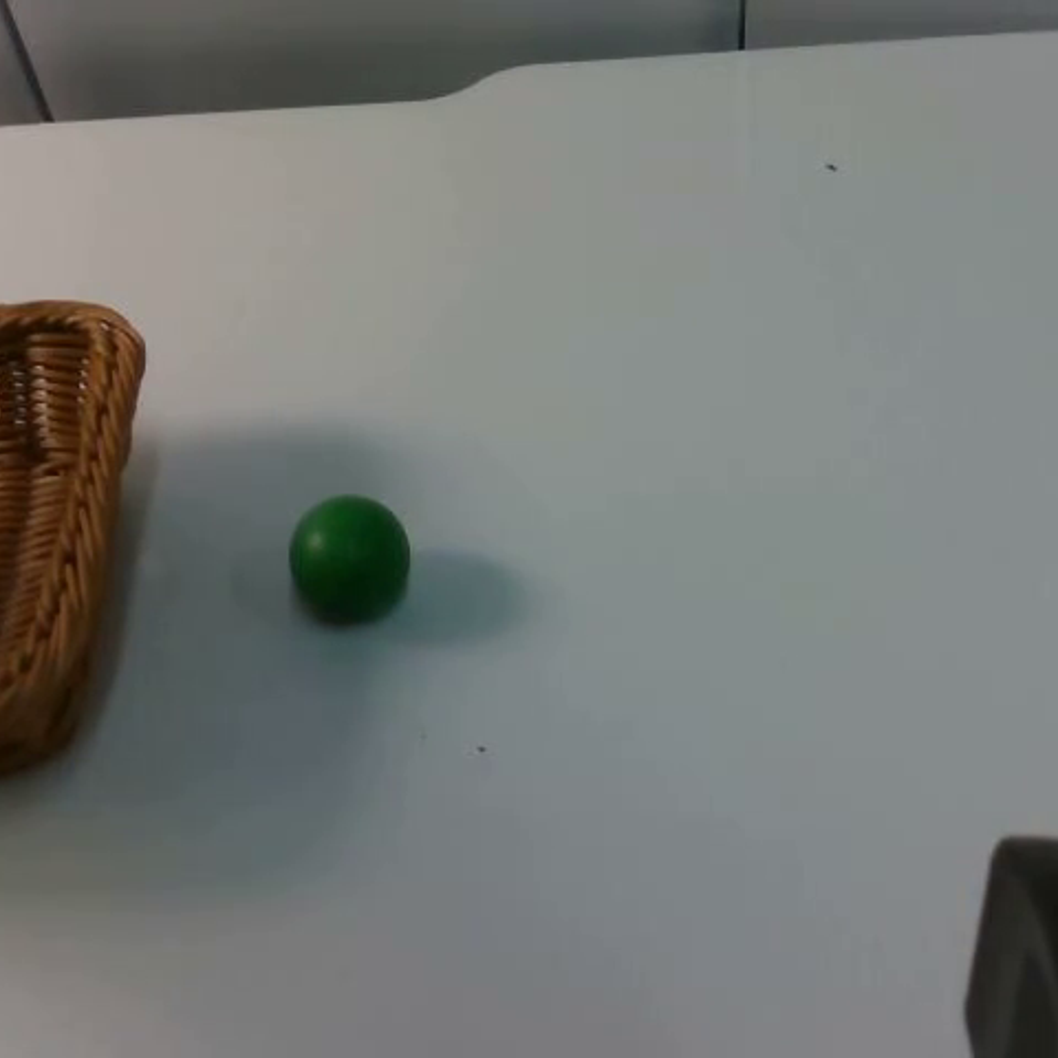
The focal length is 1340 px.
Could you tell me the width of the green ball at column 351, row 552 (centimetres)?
Something like 4.2 cm.
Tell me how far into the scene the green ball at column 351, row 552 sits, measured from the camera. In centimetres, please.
Depth: 47.0 cm.
